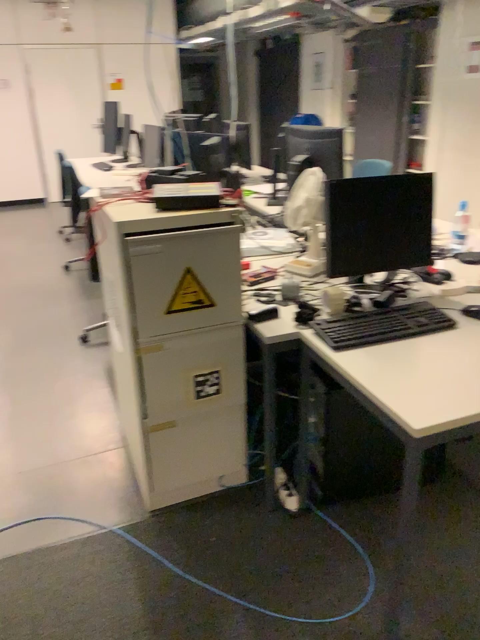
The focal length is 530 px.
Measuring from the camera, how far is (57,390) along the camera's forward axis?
9.31 ft

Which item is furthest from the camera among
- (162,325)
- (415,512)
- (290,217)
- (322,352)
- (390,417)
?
(290,217)

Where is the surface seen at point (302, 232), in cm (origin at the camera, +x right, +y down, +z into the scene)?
(26, -33, 217)

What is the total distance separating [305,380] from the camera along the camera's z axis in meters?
1.95

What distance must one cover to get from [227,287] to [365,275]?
60cm

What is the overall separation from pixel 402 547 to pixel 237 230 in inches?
47.8

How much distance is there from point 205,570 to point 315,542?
393mm

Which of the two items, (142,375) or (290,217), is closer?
(142,375)

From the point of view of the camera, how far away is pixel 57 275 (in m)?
4.70

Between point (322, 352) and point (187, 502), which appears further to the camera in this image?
point (187, 502)

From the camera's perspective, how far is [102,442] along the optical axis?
7.95 ft

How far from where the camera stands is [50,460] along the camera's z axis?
2.31 meters

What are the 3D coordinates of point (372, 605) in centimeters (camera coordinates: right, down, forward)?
(41, 89, 162)

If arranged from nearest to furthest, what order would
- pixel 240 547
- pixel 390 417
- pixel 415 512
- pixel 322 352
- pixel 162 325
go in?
1. pixel 390 417
2. pixel 322 352
3. pixel 162 325
4. pixel 240 547
5. pixel 415 512

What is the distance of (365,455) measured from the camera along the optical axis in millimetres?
2014

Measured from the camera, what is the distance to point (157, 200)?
5.66 ft

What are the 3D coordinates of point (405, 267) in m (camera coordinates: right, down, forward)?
(0.63, -0.17, 2.03)

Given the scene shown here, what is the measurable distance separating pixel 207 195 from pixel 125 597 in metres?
1.31

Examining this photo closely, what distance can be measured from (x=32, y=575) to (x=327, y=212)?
158cm

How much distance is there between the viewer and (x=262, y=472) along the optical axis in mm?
2191

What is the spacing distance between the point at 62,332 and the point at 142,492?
1.81 meters

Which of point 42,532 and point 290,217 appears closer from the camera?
point 42,532

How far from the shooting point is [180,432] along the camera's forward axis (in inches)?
76.1
